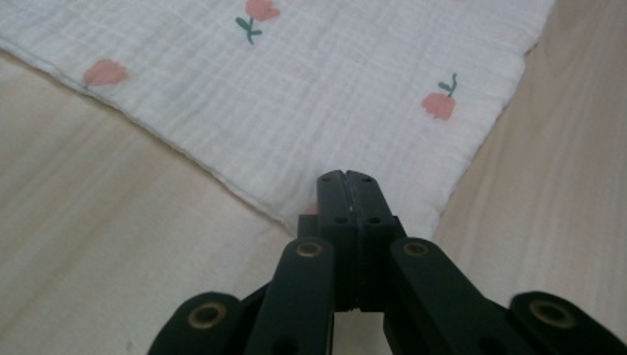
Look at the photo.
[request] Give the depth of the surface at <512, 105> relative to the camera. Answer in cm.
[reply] 15.1 cm.
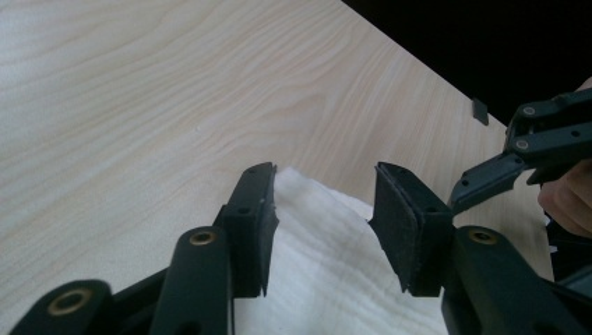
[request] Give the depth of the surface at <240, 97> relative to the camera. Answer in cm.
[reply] 21.0 cm.
